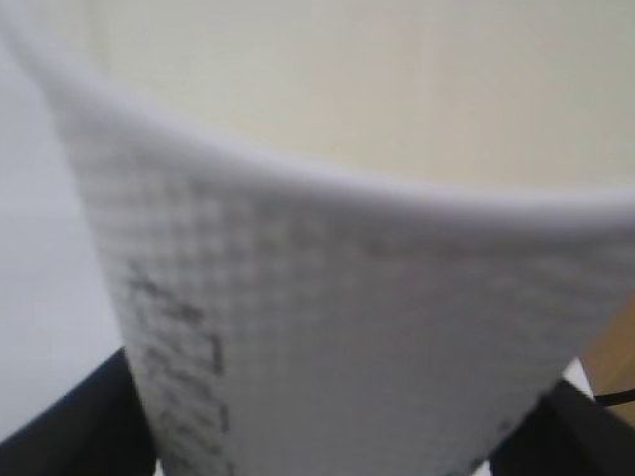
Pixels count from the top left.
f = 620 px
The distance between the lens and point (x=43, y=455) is 80 mm.
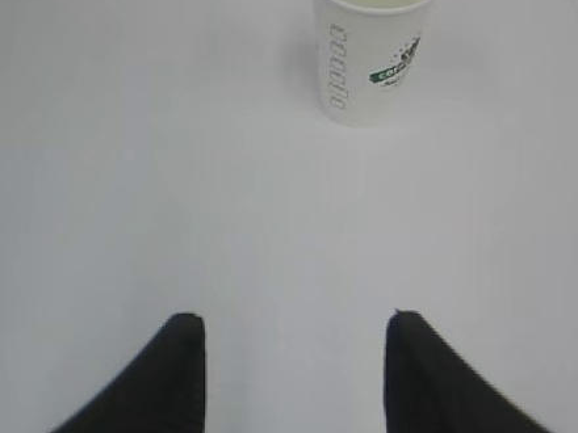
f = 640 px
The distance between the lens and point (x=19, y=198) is 435 mm.
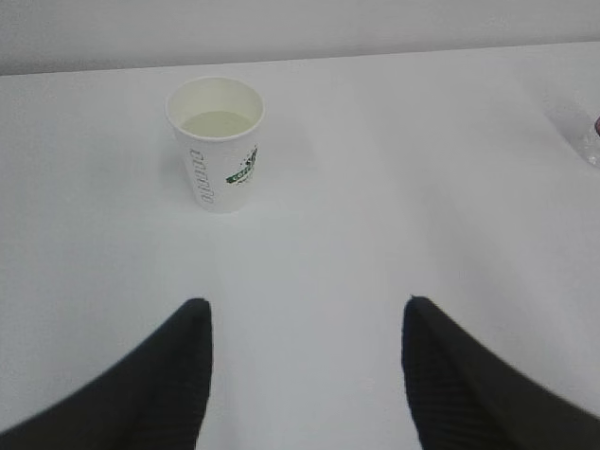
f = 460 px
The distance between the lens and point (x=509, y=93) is 628 mm.
